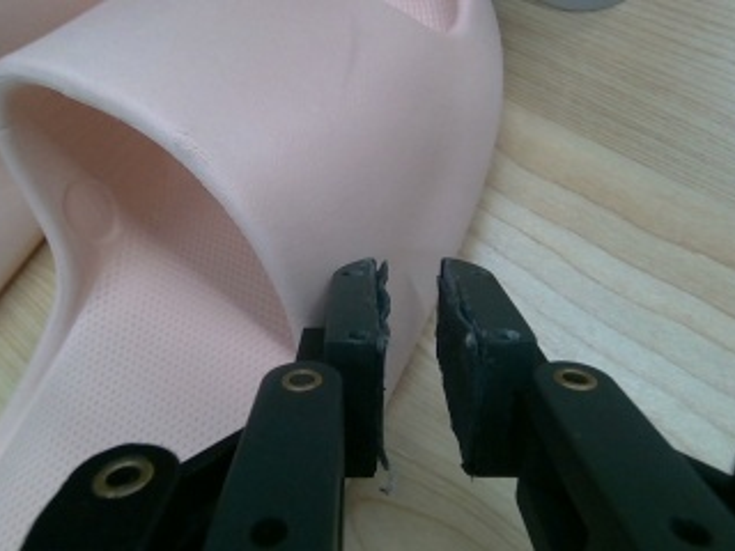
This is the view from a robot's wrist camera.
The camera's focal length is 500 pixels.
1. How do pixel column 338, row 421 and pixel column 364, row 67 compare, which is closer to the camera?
pixel column 338, row 421
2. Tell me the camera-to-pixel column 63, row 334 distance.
about 162 millimeters
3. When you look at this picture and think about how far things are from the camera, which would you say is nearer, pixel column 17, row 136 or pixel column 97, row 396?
pixel column 17, row 136
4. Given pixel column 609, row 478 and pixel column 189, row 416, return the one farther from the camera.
pixel column 189, row 416
